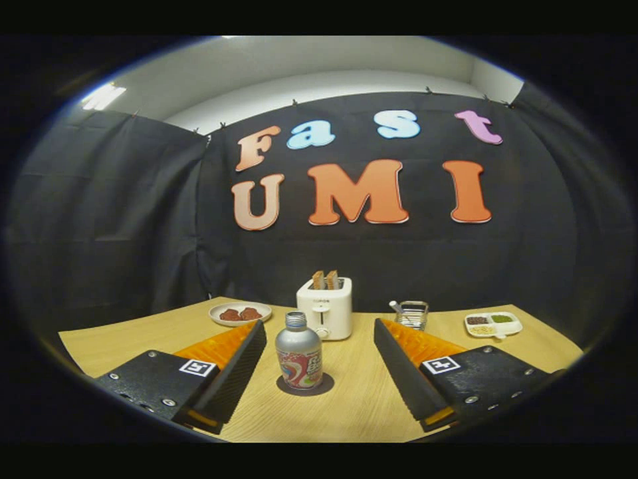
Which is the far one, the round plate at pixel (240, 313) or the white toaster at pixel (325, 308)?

the round plate

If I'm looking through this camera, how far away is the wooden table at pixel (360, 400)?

about 251 millimeters

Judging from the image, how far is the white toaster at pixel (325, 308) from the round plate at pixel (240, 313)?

about 373 millimeters

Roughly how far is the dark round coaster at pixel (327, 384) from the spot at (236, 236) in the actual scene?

about 834 millimeters

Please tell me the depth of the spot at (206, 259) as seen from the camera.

about 996 millimeters

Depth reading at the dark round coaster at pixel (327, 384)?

about 303 millimeters

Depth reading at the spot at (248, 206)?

about 941 millimeters

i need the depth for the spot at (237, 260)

about 964 millimeters

